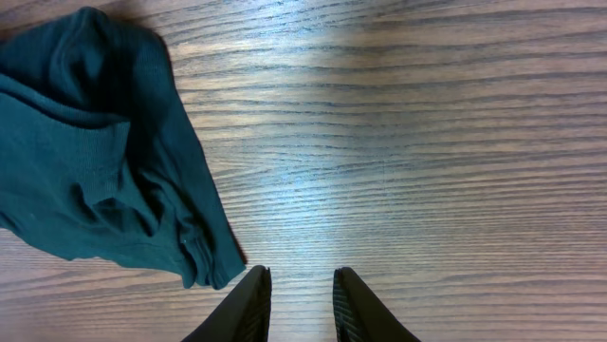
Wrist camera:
(1) Sideways adjustment for the black garment at (108, 193) (m)? Round it.
Solution: left by 0.10
(2) Still short of the black garment at (108, 193) after the jaws advance 0.031 metres straight ahead?
Solution: yes
